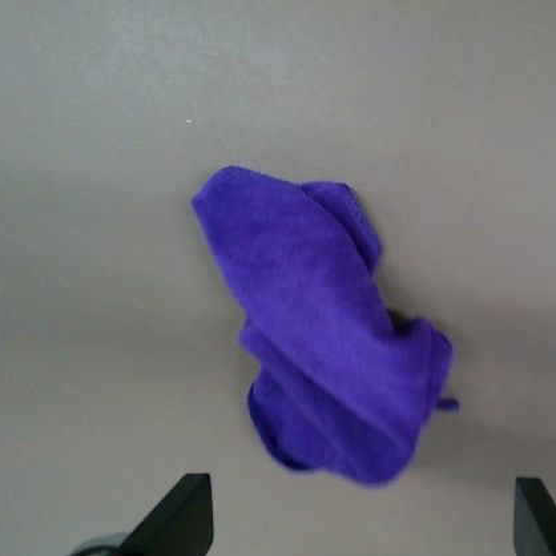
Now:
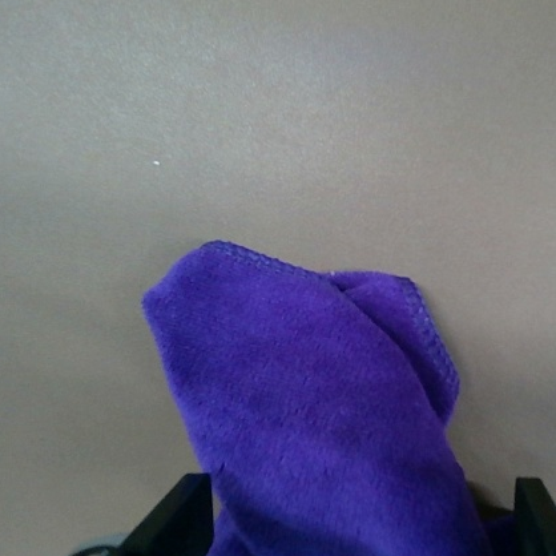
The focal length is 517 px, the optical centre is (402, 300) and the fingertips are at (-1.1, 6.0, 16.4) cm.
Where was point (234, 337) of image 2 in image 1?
[245, 219]
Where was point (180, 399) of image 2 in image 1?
[217, 256]
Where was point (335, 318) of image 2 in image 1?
[302, 206]
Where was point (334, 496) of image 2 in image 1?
[304, 294]
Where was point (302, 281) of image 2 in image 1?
[282, 187]
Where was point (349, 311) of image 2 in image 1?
[309, 203]
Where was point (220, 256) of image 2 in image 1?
[233, 174]
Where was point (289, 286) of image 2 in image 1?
[274, 190]
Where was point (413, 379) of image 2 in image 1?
[347, 238]
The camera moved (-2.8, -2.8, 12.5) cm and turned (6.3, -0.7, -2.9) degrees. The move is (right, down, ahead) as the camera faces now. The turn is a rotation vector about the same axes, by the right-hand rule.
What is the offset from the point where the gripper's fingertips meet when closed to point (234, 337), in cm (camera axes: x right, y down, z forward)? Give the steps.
Same point in image 1: (245, 219)
Lens distortion: small
Without the rotation = (245, 219) rotated by (-6.3, 0.7, 2.9) degrees = (256, 269)
Disparity in y = 269 - 337 = -68 px
Pixels from centre = 269 - 300 = -31 px
Depth = (focal length * move down - pixels from centre * move ahead) / disparity = (517 * (-2.8) - (-31) * 12.5) / (-68) = (-1447.6 - (-387.5)) / (-68) = -1060.1 / (-68) = 15.6 cm
Right of the camera = (x - centre x) * depth / focal length = (234 - 402) * 15.6 / 517 = -5.1 cm
Down from the camera = (y - centre y) * depth / focal length = (337 - 300) * 15.6 / 517 = 1.1 cm
Offset = (right, down, depth) - fingertips = (-5.1, 1.1, 15.6) - (-1.1, 6.0, 16.4) = (-4.0, -4.9, -0.8) cm
Would closing now pinch that exact spot? no
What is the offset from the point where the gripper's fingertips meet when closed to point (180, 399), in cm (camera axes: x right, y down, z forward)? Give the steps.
Same point in image 1: (217, 256)
Lens distortion: small
Without the rotation = (217, 256) rotated by (-6.3, 0.7, 2.9) degrees = (226, 304)
Disparity in y = 304 - 399 = -95 px
Pixels from centre = 304 - 300 = 4 px
Depth = (focal length * move down - pixels from centre * move ahead) / disparity = (517 * (-2.8) - 4 * 12.5) / (-95) = (-1447.6 - 50) / (-95) = -1497.6 / (-95) = 15.8 cm
Right of the camera = (x - centre x) * depth / focal length = (180 - 402) * 15.8 / 517 = -6.8 cm
Down from the camera = (y - centre y) * depth / focal length = (399 - 300) * 15.8 / 517 = 3.0 cm
Offset = (right, down, depth) - fingertips = (-6.8, 3.0, 15.8) - (-1.1, 6.0, 16.4) = (-5.7, -3.0, -0.6) cm
Would closing now pinch that exact spot? no
